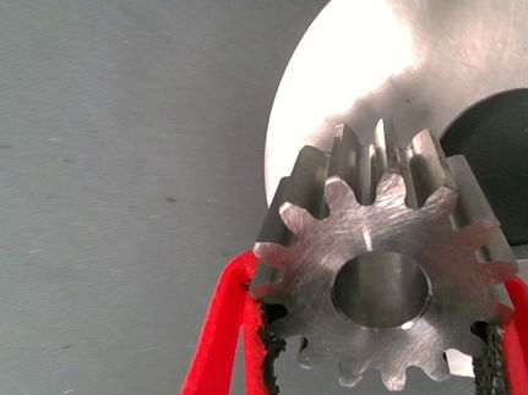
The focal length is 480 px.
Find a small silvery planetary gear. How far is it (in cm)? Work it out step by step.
Position in the image: (382, 268)
Edge pixels: (312, 147), (445, 377)
Size in the image = √((445 − 312)² + (377 − 147)²) = 266 px
True size ≈ 4.8 cm
Depth = focal length × true size / size in the image = 480 × 4.8 / 266 = 8.7 cm
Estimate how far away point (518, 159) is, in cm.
12.9
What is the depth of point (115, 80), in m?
0.127
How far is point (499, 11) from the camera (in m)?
0.111
